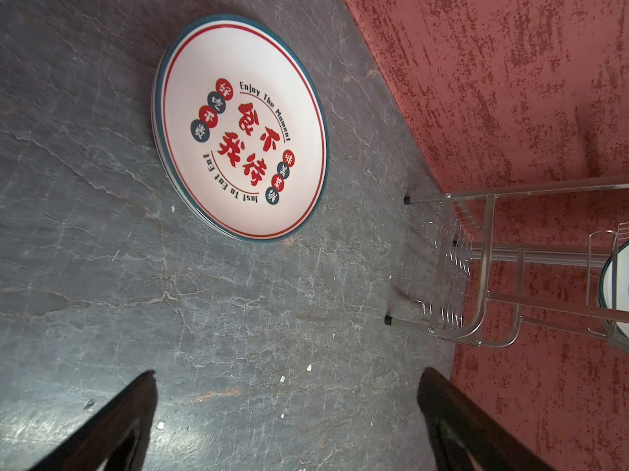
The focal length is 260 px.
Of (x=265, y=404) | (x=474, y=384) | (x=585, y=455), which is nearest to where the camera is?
(x=265, y=404)

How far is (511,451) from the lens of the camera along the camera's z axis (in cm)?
6.6

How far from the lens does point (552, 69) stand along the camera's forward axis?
1.426 feet

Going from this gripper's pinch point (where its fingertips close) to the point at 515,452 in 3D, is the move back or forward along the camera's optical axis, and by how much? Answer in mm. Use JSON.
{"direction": "back", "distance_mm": 29}

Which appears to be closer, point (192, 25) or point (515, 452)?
point (515, 452)

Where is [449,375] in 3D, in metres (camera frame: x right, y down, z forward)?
(0.370, 0.366, 0.786)

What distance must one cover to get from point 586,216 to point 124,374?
3.030 feet

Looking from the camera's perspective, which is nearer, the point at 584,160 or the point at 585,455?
the point at 584,160

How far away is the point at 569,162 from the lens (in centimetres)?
56.4

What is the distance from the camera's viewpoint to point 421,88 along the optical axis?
0.526 metres

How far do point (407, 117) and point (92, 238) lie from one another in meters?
0.574

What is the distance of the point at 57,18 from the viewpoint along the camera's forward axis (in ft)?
0.555

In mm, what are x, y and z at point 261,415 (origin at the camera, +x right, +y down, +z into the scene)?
(-64, 199, 309)

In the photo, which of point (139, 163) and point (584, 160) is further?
point (584, 160)

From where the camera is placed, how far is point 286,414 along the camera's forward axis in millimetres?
338

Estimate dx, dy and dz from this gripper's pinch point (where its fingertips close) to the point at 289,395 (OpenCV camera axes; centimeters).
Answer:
(-2.4, 14.4, 24.7)

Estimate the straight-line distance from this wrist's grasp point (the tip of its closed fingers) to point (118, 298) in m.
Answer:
0.183

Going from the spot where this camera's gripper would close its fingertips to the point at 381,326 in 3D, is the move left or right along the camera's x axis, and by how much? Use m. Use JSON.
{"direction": "right", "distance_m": 0.131}

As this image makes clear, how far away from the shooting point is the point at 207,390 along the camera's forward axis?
0.258 m

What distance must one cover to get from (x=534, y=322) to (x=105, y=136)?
991 millimetres

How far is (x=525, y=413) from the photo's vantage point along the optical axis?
0.736 metres

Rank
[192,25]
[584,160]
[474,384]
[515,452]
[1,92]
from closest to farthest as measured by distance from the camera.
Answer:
[515,452] → [1,92] → [192,25] → [584,160] → [474,384]

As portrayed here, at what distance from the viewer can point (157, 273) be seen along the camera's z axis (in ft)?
0.728

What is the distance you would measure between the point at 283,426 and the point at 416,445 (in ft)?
1.511

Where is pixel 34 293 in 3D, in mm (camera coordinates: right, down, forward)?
(-193, 37, 164)

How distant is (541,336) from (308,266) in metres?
0.782

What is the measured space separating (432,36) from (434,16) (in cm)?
2.7
